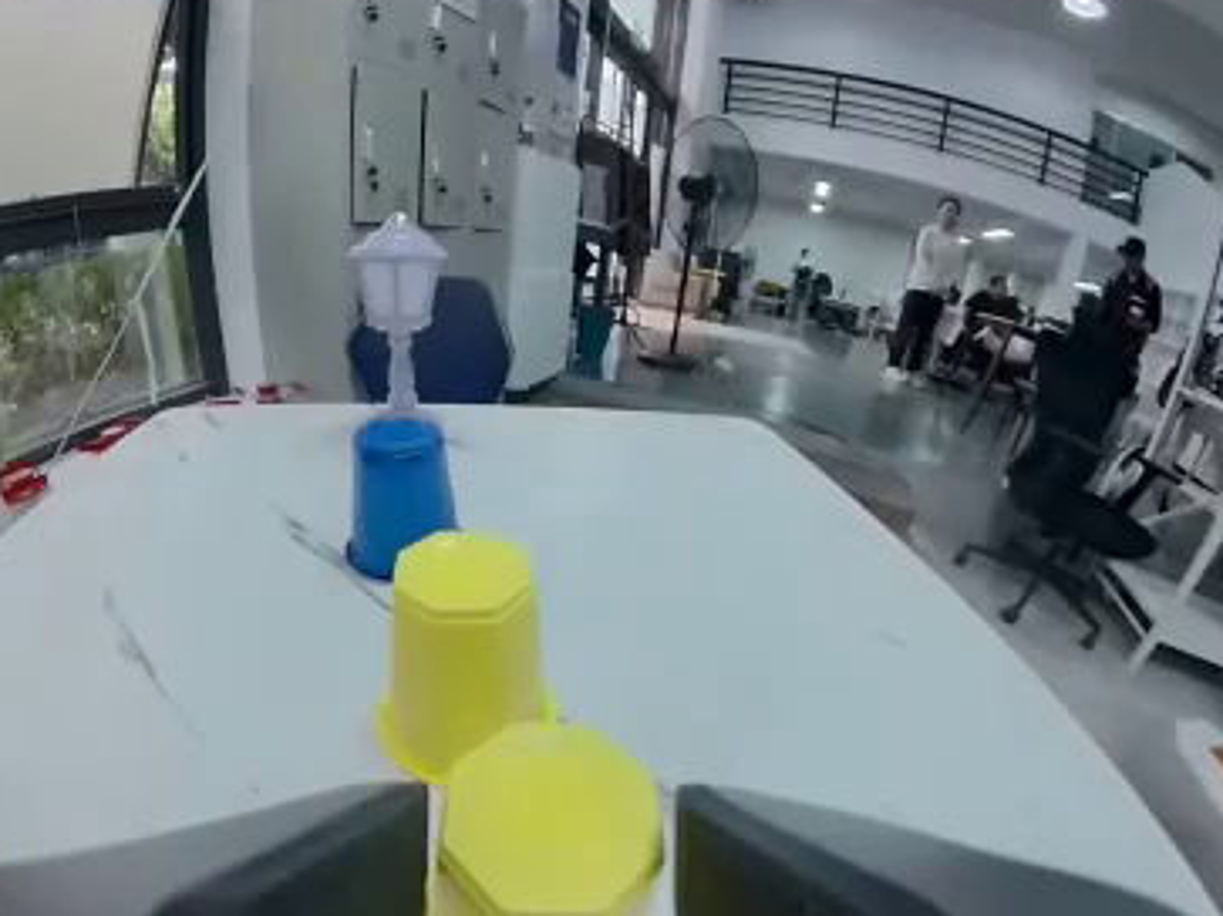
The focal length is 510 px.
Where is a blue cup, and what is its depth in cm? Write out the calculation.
Position in the image: (405, 496)
Endpoints: (355, 496), (449, 496)
Size in the image = 449 − 355 = 94 px
True size ≈ 5.2 cm
Distance from the camera = focal length × true size ÷ size in the image = 510 × 5.2 ÷ 94 = 28.2 cm
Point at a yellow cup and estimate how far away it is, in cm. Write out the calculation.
Position in the image: (466, 681)
Endpoints: (392, 656), (537, 656)
Size in the image = 537 − 392 = 145 px
True size ≈ 4.9 cm
Distance from the camera = focal length × true size ÷ size in the image = 510 × 4.9 ÷ 145 = 17.2 cm
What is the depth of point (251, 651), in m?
0.225
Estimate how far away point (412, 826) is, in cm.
9.7
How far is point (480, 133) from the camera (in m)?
1.471
